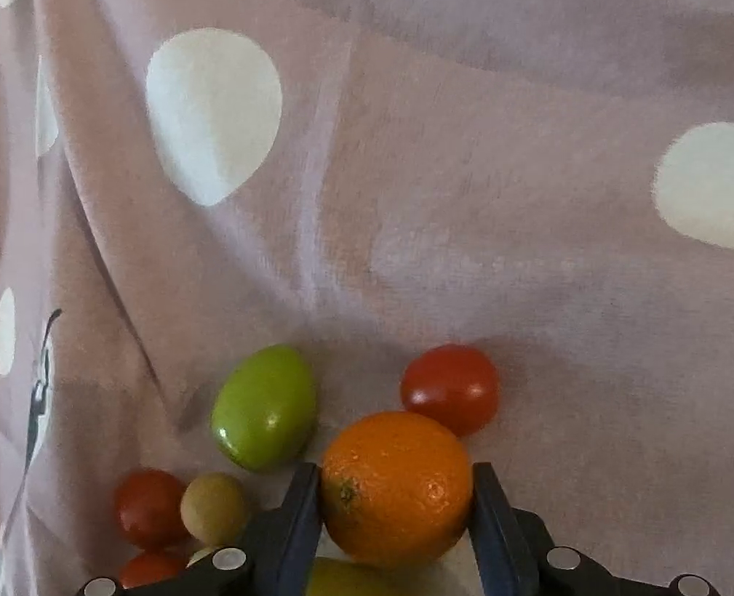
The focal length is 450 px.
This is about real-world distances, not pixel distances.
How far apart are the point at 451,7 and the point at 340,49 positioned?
0.043 metres

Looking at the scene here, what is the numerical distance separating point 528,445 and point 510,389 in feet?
0.058

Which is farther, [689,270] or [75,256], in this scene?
[75,256]

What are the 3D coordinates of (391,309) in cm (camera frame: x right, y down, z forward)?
(0.8, 0.4, 14.2)

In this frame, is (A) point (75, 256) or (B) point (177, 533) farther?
(A) point (75, 256)

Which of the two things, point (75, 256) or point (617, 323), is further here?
point (75, 256)

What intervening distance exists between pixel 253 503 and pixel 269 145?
0.411 ft

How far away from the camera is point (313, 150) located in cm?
14.9

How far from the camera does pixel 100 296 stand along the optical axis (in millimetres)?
162

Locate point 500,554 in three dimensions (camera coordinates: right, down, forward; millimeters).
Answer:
(26, 49, 74)

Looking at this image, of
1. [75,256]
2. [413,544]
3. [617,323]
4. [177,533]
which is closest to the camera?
[413,544]

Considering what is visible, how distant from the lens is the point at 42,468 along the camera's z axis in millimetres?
133

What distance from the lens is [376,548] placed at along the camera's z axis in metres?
0.093

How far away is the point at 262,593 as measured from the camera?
0.066m

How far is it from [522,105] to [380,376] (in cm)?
10.6

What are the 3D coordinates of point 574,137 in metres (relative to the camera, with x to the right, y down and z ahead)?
(0.070, -0.057, 0.136)

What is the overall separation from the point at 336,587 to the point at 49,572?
0.403 ft

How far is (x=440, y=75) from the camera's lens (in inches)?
5.71

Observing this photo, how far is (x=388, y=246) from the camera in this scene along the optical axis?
14.2cm

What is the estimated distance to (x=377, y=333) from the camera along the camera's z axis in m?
0.145

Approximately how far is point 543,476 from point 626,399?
32 mm

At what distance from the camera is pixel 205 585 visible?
0.209 feet

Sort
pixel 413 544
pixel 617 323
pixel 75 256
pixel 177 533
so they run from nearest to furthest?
pixel 413 544 < pixel 617 323 < pixel 177 533 < pixel 75 256
